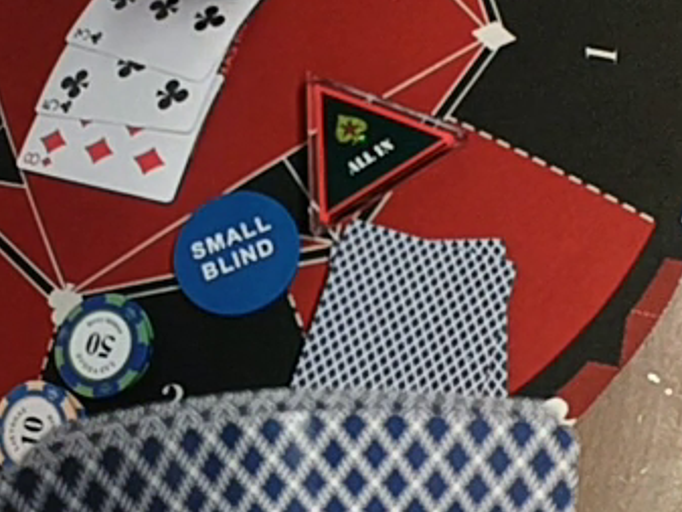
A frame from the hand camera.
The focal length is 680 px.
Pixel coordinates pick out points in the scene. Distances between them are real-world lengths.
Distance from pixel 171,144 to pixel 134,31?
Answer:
6.7 centimeters.
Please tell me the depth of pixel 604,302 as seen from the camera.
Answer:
22.5 centimeters.
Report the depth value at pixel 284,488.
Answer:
5.9 centimeters.
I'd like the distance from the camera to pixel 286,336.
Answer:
23.8 centimeters.
